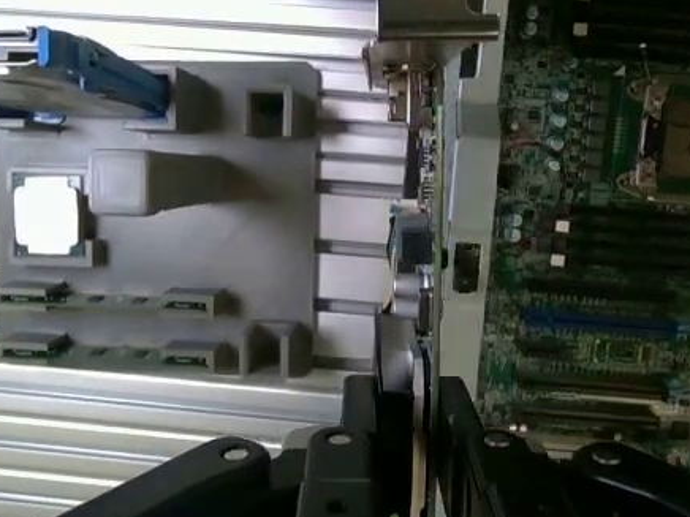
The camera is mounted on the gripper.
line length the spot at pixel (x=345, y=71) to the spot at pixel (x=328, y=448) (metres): 0.33
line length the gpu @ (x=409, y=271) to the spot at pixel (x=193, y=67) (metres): 0.30
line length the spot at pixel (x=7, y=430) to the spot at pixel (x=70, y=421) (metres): 0.05
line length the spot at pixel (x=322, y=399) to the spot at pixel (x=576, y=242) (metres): 0.19
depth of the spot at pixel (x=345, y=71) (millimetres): 398
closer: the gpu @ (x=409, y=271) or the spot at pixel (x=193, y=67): gpu @ (x=409, y=271)
